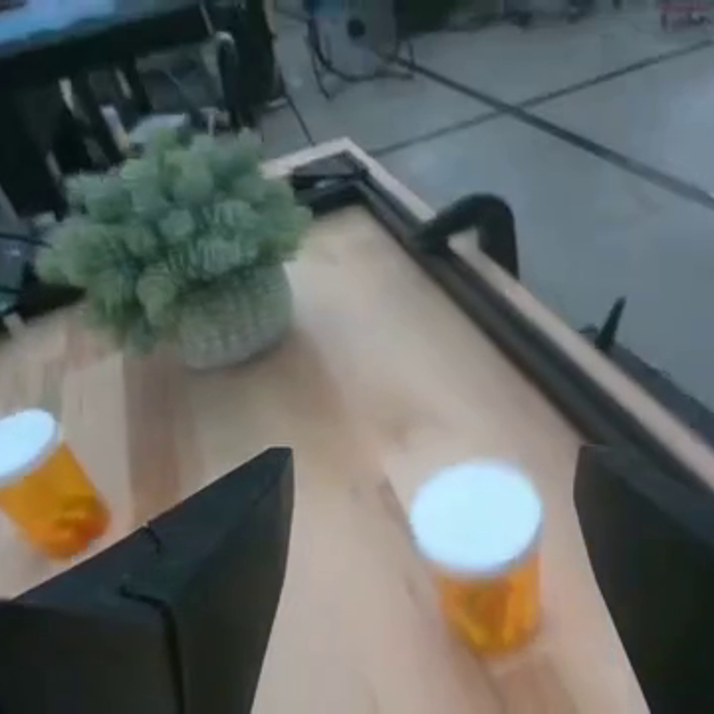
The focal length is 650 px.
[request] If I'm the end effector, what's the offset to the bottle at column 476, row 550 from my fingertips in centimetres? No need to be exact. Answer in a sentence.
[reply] That's 2 cm to the right, 8 cm down and 8 cm forward.
